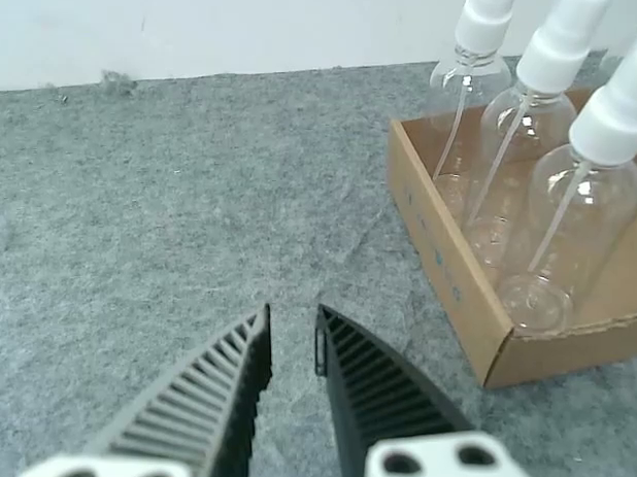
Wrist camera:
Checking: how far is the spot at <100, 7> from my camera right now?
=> The spot at <100, 7> sits about 43.1 cm away.
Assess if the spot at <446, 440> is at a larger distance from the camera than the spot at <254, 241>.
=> no
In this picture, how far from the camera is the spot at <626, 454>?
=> I'd estimate 21.2 cm.
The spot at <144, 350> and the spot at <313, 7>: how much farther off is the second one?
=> 16.8 cm farther.
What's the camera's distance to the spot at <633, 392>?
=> 22.8 cm from the camera.
